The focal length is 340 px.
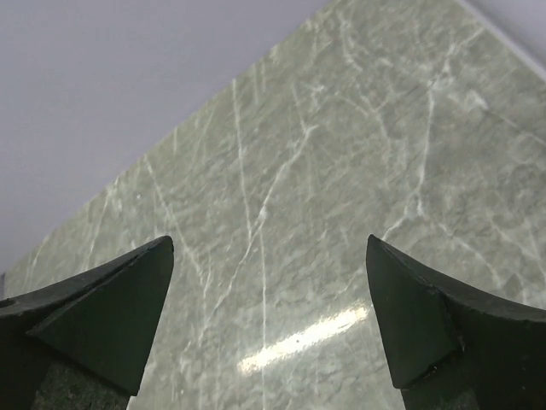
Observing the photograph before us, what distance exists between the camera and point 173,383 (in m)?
0.492

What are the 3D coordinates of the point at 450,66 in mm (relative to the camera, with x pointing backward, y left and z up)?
(-416, -213, 172)

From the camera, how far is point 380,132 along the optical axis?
43.8 centimetres

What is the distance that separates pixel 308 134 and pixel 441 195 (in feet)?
0.671

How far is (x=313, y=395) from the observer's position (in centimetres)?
38.9

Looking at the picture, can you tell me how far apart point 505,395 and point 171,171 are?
62.3cm

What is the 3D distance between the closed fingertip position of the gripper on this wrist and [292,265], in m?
0.307

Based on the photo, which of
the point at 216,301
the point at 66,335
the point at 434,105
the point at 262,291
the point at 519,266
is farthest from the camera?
the point at 216,301

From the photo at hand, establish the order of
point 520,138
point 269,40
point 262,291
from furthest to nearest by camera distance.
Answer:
1. point 269,40
2. point 262,291
3. point 520,138

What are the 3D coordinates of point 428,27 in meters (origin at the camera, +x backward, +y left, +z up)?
(-0.445, -0.200, 0.235)

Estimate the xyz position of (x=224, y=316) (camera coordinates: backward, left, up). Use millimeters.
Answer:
(-479, 79, -162)

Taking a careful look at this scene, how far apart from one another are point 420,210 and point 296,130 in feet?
0.716

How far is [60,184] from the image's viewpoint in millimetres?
686

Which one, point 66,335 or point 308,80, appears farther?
point 308,80

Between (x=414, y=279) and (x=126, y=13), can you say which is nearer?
(x=414, y=279)

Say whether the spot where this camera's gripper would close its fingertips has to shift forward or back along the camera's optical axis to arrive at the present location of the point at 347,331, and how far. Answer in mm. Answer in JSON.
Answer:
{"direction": "forward", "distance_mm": 240}

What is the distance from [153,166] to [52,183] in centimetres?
21.6

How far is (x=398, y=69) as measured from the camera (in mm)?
450

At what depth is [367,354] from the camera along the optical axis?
37.2 cm

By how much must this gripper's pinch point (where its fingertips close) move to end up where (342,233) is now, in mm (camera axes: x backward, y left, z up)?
(-277, -85, -20)

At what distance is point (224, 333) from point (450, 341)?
441 millimetres

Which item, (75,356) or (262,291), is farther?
(262,291)

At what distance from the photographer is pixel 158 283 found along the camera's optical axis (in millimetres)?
131

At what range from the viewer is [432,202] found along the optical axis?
1.253 feet

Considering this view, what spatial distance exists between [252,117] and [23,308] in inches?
20.35

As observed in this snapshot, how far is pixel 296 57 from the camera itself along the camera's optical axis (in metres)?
0.549

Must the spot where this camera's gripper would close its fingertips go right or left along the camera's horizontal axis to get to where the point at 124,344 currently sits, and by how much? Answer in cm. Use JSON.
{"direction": "left", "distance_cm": 4.3}
